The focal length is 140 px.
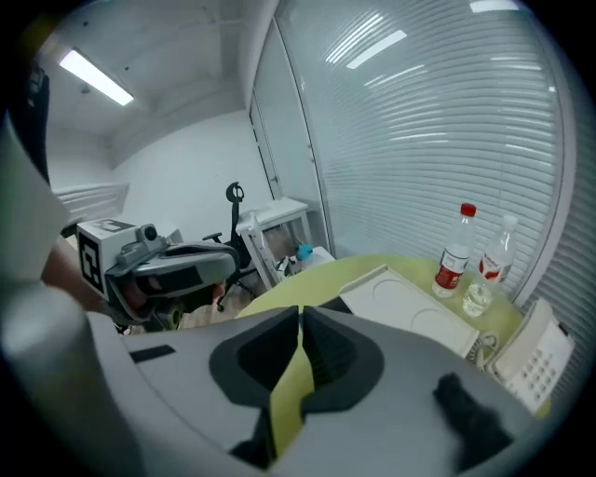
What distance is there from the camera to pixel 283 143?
1.23m

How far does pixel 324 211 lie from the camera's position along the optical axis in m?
1.04

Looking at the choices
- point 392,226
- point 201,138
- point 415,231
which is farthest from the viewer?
point 201,138

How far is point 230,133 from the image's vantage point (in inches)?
80.62

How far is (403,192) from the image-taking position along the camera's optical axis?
0.44 metres

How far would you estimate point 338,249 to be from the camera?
1.09 m

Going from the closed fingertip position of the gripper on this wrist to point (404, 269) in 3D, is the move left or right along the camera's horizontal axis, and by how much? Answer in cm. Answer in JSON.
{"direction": "right", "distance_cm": 33.7}

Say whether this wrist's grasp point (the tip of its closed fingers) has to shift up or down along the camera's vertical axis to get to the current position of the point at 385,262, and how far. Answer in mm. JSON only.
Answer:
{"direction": "down", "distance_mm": 33}

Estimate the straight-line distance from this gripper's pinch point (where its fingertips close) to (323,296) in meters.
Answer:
0.31

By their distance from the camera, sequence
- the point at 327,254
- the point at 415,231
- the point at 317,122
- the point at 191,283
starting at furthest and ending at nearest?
the point at 327,254 > the point at 317,122 > the point at 415,231 > the point at 191,283

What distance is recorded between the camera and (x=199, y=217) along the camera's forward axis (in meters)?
2.28

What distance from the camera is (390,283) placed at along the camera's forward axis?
0.27m

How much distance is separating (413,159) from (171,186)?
3169mm

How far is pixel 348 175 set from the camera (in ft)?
2.22

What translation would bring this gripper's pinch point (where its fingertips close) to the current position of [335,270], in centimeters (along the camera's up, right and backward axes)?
(-6.2, 13.1, -36.1)

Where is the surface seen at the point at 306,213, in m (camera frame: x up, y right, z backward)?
(0.233, 0.072, -1.378)

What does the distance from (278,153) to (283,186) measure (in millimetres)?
429

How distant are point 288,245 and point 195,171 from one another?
2.13 metres

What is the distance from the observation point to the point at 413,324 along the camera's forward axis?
0.18 meters

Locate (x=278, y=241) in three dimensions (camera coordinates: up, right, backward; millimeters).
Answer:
(-77, -357, -2394)

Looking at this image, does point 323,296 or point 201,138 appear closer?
point 323,296

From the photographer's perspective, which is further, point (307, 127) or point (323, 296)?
point (307, 127)

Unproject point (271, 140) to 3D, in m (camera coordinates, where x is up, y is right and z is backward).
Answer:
(1.176, -0.341, -1.487)

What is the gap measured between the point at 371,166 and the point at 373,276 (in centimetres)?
47.2

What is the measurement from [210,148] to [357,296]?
2.96 m

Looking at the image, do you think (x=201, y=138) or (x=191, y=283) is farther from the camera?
(x=201, y=138)

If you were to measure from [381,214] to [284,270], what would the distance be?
626mm
